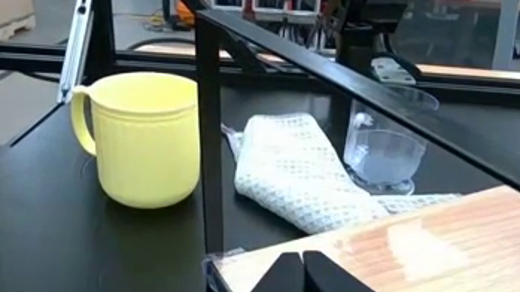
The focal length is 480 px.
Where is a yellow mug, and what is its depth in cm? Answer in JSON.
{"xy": [142, 146], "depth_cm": 34.9}
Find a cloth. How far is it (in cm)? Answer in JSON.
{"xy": [291, 176], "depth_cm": 40.9}
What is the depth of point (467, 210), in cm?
33.3
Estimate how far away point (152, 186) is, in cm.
36.8
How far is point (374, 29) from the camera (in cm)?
64.0
